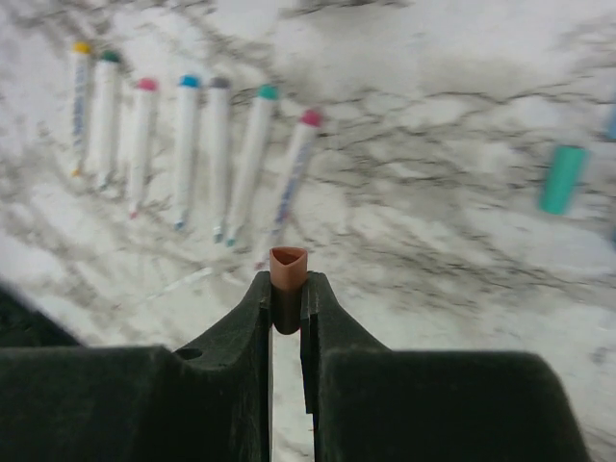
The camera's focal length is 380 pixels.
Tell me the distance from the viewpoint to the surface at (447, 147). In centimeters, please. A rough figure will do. 20 cm.
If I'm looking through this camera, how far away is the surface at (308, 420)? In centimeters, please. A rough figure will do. 29 cm.
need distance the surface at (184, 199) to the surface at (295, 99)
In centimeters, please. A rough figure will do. 12 cm.
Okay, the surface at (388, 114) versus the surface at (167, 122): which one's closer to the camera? The surface at (388, 114).
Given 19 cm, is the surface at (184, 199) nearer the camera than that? No.
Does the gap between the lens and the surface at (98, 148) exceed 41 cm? No.
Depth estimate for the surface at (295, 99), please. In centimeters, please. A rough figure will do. 23 cm.
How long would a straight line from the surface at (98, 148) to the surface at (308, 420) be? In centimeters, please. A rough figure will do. 28 cm.
